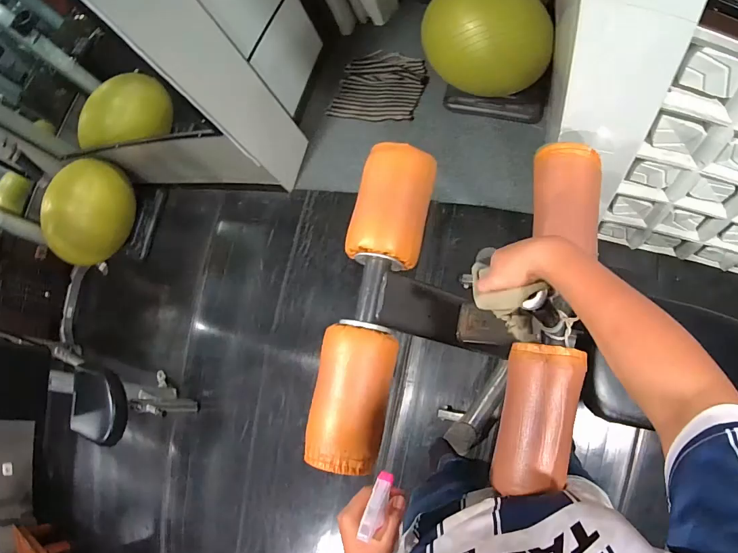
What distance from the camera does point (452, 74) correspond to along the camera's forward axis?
1.352 m

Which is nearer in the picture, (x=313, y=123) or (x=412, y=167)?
(x=412, y=167)

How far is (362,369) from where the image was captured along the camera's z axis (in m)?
0.632

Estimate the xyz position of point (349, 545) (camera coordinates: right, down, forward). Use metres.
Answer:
(-0.031, 0.323, 0.428)

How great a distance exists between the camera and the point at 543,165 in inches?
26.25

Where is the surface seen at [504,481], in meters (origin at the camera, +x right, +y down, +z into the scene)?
(0.195, 0.299, 0.531)

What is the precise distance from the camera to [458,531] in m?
0.374

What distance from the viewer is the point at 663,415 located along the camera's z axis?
0.271 metres

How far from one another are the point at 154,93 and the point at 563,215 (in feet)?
6.225

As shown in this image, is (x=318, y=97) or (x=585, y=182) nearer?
(x=585, y=182)

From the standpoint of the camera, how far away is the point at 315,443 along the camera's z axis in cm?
61.8

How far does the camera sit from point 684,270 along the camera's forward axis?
122.9cm

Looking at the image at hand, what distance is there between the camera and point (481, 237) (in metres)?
1.500

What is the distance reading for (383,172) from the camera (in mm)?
702

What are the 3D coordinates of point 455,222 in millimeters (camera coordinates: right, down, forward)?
(320, -207, 1527)

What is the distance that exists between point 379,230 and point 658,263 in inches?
46.90

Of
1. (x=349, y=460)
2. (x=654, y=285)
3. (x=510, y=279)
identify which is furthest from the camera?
(x=654, y=285)

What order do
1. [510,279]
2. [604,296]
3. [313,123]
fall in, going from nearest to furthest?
[604,296] → [510,279] → [313,123]

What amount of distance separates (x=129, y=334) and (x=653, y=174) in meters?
2.218

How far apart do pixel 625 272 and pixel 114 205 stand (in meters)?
2.147

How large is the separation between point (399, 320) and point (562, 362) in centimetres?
27.4

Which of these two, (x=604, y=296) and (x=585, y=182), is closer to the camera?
(x=604, y=296)

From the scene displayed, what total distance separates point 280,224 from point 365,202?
1.067 metres
